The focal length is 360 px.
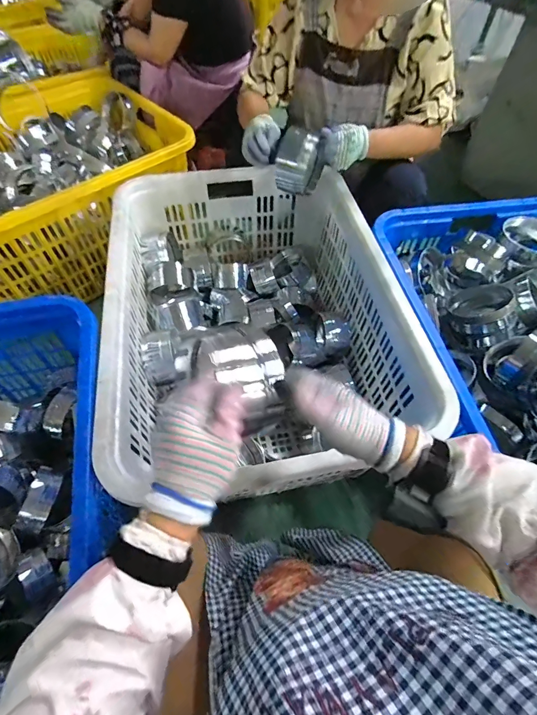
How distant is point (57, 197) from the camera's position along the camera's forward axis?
929 mm

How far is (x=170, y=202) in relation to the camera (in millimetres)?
972

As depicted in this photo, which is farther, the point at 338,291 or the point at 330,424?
the point at 338,291

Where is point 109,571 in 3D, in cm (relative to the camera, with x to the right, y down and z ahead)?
(-12.6, 17.0, 28.3)

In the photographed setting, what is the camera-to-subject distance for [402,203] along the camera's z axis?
940 millimetres

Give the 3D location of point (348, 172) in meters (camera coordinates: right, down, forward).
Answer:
(0.225, -0.523, 1.006)

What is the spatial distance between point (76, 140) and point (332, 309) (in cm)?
99.4

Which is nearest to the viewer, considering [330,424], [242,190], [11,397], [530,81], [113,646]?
[113,646]

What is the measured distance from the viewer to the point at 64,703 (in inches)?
9.27

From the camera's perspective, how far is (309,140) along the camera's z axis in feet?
2.482

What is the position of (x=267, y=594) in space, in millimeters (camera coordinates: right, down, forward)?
(-1, 262, 394)

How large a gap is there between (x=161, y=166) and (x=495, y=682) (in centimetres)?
119.0

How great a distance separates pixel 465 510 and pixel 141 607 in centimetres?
31.1

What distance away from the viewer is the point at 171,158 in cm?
103.3

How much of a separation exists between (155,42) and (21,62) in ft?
2.045

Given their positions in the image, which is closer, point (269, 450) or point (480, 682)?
point (480, 682)

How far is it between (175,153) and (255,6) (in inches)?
73.68

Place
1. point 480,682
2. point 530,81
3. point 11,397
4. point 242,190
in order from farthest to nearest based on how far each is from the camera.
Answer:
point 530,81, point 242,190, point 11,397, point 480,682

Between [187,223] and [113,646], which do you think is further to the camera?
[187,223]

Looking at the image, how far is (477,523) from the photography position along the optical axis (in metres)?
0.354

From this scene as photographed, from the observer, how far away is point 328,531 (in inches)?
25.15

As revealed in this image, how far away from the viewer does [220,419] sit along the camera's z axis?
33.1 cm

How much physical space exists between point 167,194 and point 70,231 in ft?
0.969
